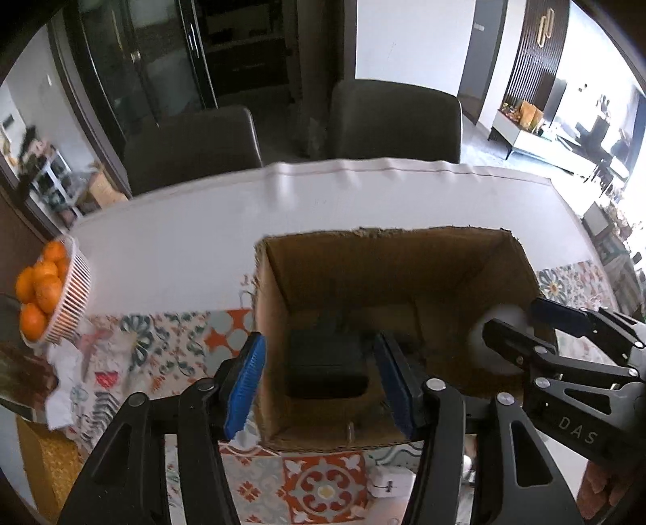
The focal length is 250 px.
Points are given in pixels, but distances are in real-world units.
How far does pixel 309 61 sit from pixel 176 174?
108.5 cm

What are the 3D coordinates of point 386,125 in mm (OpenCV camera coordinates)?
(175, -392, 553)

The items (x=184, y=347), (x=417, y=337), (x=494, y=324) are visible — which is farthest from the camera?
(x=184, y=347)

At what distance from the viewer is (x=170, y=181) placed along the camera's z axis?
484 millimetres

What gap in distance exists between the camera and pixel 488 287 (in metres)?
0.221

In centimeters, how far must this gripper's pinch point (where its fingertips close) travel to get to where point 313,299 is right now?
13.0

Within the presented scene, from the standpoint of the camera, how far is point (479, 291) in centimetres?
23.5

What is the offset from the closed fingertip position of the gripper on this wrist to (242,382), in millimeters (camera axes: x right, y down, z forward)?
(-28, 4, -50)

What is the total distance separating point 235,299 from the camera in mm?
329

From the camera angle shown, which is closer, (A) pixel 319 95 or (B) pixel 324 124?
(A) pixel 319 95

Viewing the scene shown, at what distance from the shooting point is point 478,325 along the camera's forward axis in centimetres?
23.6

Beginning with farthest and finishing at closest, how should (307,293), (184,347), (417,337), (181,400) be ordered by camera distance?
(184,347)
(417,337)
(307,293)
(181,400)

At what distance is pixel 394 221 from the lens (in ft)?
1.278

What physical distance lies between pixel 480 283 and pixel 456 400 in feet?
0.723

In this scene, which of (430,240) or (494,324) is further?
(430,240)

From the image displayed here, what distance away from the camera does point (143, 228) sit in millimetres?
405

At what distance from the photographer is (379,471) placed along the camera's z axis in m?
0.192

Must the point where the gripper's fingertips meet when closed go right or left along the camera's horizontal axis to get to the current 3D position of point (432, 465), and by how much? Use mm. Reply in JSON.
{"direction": "right", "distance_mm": 27}

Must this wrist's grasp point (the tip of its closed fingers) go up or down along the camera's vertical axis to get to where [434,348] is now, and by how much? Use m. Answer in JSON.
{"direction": "down", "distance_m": 0.053}

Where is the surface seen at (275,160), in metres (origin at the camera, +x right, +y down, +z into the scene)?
(-0.318, -0.809, 1.619)

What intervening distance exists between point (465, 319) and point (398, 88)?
58.7 centimetres

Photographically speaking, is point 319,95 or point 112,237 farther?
point 319,95

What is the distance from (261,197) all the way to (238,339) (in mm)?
252

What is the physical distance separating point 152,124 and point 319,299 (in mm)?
1584

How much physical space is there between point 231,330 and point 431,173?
1.553 ft

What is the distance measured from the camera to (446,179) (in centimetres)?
44.5

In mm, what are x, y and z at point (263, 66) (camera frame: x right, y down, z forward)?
(-671, -2442, 2093)
